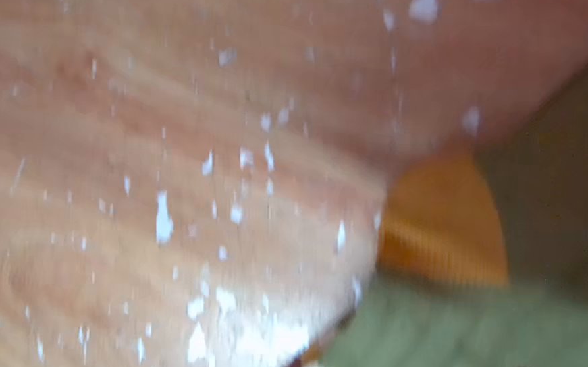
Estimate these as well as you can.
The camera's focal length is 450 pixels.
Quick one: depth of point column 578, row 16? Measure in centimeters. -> Roughly 14.6 cm.
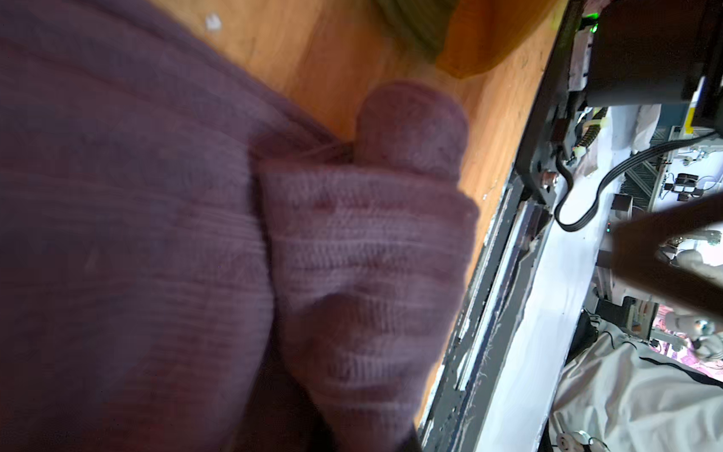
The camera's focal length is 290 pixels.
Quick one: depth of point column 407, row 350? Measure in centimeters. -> Roughly 6.4 cm.
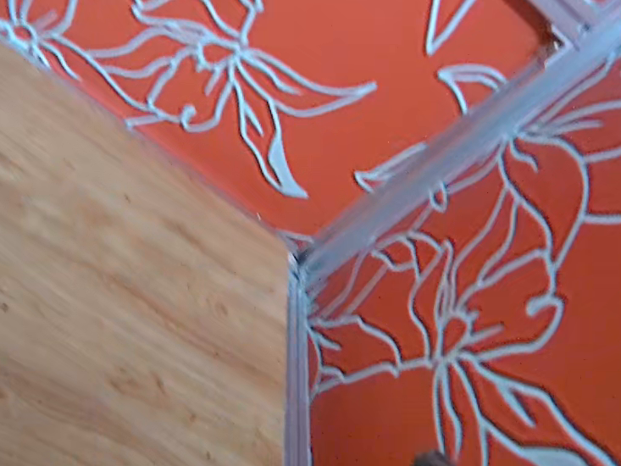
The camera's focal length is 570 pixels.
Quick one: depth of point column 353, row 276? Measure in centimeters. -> Roughly 74.1 cm.
